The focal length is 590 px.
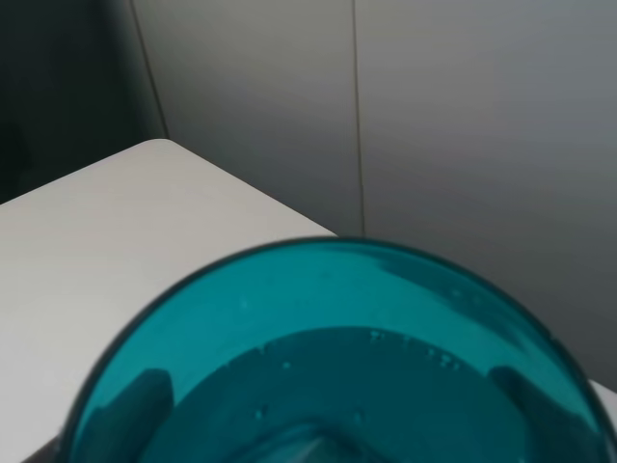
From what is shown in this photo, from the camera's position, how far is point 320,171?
0.72 meters

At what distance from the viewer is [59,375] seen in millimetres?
429

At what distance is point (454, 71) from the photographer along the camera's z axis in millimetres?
511

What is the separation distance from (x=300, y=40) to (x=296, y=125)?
11.0cm

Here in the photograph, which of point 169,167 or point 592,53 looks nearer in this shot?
point 592,53

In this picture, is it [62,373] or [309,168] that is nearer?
[62,373]

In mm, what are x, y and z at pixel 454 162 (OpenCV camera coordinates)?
(137, -67, 561)

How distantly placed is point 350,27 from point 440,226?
0.722 feet

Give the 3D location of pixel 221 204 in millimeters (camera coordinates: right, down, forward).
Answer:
(-87, -28, 571)

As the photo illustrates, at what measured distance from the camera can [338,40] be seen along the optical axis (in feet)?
1.95

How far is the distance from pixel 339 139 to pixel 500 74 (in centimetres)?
22.2

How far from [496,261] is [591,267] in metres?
0.10

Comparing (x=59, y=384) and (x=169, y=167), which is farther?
(x=169, y=167)

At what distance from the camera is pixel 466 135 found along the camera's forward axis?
0.54m

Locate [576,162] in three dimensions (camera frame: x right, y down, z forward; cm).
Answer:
(21.1, -5.6, 47.0)

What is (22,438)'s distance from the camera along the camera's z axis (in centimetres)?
39.2

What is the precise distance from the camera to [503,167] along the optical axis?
1.715ft

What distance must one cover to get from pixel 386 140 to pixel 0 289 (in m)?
0.39

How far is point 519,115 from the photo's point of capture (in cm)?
48.7

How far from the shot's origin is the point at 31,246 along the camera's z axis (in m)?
0.55

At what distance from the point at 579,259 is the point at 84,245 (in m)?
0.44
